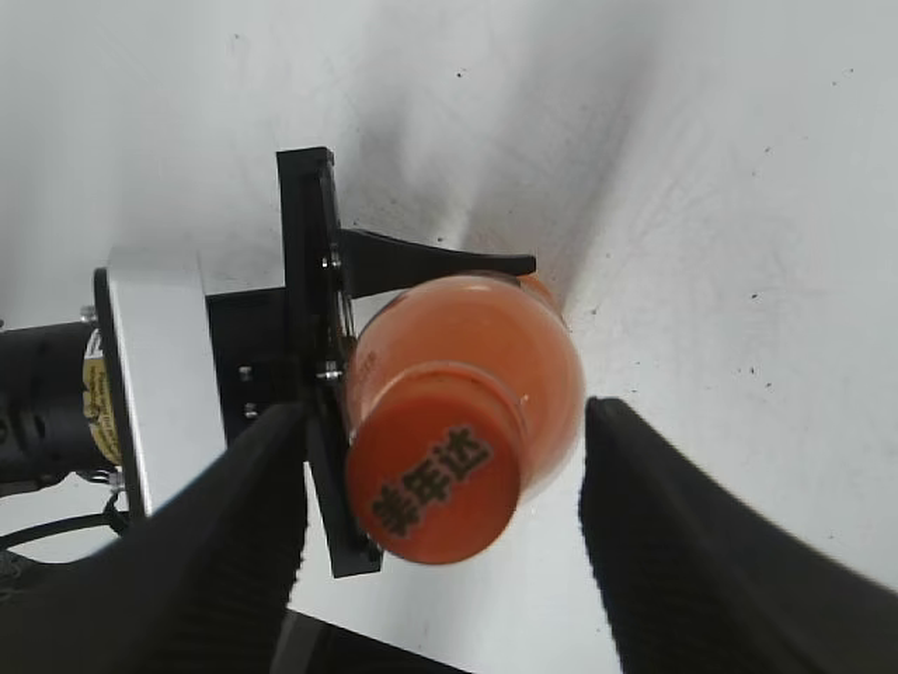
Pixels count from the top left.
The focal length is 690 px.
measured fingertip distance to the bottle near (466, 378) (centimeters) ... 1.4
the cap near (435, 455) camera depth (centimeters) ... 11.1
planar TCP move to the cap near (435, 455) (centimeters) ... left by 0.2 and up by 0.6
